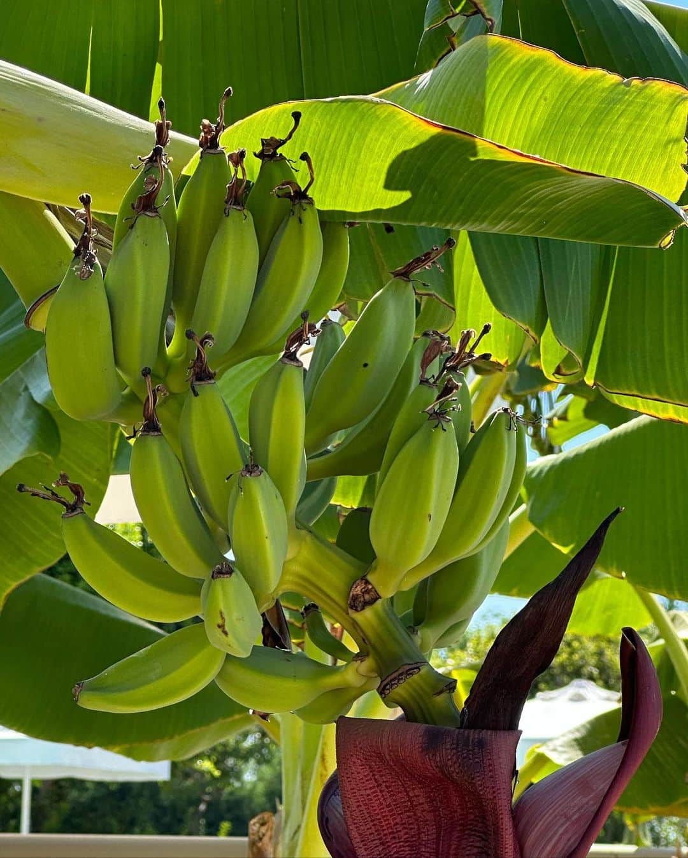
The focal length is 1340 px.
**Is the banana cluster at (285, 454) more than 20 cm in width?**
yes

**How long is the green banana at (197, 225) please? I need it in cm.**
17.4 cm

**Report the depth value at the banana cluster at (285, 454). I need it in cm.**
71.4 cm

